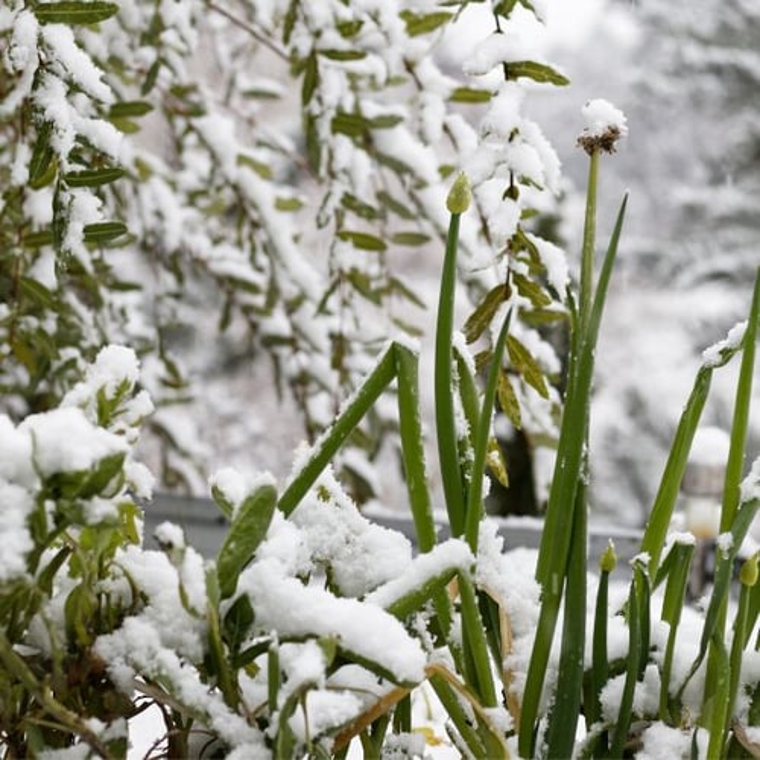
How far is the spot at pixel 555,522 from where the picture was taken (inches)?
34.6 in.
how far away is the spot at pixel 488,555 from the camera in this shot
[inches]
38.1 in.
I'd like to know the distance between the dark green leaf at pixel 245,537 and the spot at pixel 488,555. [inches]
7.7 in.
